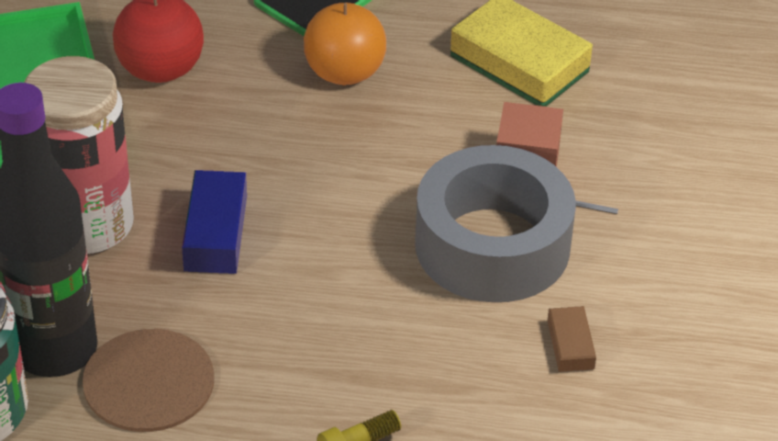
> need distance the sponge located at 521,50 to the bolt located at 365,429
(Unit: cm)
40 cm
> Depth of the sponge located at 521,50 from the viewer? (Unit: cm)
158 cm
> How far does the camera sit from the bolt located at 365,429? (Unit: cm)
132 cm
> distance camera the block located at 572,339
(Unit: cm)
139 cm
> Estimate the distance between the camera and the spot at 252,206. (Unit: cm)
149 cm
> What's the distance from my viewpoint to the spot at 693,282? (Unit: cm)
145 cm
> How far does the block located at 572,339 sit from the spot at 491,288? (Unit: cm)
7 cm
